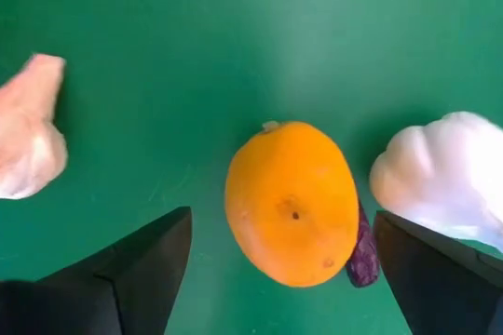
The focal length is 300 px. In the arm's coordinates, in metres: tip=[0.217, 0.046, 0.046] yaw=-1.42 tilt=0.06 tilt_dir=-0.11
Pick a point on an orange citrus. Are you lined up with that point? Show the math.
Orange citrus: pixel (292, 202)
Where the gripper would land: (288, 219)
Gap right in the picture ~ 0.000 m
Gap up in the picture ~ 0.011 m
Picture right, in the arm's axes = (cos(yaw), sin(yaw)) = (cos(-1.42), sin(-1.42)) = (0.150, -0.989)
Picture up, in the arm's axes = (-sin(yaw), cos(yaw)) = (0.989, 0.150)
Move = gap right * picture right + gap up * picture up = 0.000 * (0.150, -0.989) + 0.011 * (0.989, 0.150) = (0.011, 0.002) m
Goal = tip + move = (0.217, 0.046) + (0.011, 0.002) = (0.228, 0.048) m
Length of the move = sqrt(0.011**2 + 0.002**2) = 0.011 m
Lined up (within 0.02 m)? 0.011 < 0.02, so yes
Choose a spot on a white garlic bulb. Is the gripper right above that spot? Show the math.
White garlic bulb: pixel (453, 177)
Where the gripper would land: (288, 219)
Gap right in the picture ~ 0.065 m
Gap up in the picture ~ 0.012 m
Picture right, in the arm's axes = (cos(yaw), sin(yaw)) = (cos(-1.42), sin(-1.42)) = (0.150, -0.989)
Picture up, in the arm's axes = (-sin(yaw), cos(yaw)) = (0.989, 0.150)
Move = gap right * picture right + gap up * picture up = 0.065 * (0.150, -0.989) + 0.012 * (0.989, 0.150) = (0.022, -0.062) m
Goal = tip + move = (0.217, 0.046) + (0.022, -0.062) = (0.239, -0.016) m
Length of the move = sqrt(0.022**2 + (-0.062)**2) = 0.066 m
Lined up (within 0.02 m)? 0.066 >= 0.02, so no
